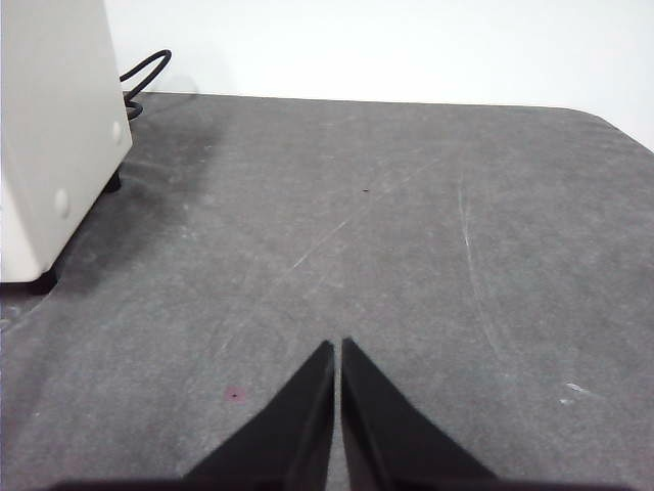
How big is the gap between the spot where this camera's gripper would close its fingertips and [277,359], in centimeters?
15.3

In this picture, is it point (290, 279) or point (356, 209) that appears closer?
point (290, 279)

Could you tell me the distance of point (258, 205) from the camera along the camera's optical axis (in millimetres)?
413

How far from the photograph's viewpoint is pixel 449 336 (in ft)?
0.95

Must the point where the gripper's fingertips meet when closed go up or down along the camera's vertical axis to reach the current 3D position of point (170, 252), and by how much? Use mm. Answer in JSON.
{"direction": "up", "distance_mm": 24}

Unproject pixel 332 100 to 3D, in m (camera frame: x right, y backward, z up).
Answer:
(-0.004, -0.680, 0.212)

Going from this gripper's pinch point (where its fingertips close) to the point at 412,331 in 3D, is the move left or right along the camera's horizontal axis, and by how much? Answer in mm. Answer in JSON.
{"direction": "right", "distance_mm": 48}

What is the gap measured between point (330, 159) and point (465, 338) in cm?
27.8

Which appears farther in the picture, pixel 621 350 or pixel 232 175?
pixel 232 175

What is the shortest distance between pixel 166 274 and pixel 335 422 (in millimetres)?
166

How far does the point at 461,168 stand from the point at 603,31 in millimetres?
341

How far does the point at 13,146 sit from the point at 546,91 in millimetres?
673

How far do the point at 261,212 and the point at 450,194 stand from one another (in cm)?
18.4

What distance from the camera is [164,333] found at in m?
0.28

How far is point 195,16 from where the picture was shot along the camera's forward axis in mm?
615

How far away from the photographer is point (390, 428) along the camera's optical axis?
78 millimetres

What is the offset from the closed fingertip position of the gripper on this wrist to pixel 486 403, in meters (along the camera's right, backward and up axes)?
(0.081, -0.127, -0.057)

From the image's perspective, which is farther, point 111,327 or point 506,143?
point 506,143

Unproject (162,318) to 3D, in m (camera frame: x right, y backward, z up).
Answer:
(-0.108, -0.290, -0.047)

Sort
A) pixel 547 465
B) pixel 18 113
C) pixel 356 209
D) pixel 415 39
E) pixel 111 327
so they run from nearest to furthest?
pixel 547 465, pixel 18 113, pixel 111 327, pixel 356 209, pixel 415 39

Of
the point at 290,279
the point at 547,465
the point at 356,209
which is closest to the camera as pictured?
the point at 547,465

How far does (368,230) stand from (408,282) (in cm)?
7.2

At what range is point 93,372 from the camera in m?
0.25

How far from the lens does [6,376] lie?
24.7 centimetres

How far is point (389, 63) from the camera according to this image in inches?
25.84

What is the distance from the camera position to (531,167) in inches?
20.28

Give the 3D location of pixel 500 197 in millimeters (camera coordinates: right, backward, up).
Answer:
(161, -449, 45)
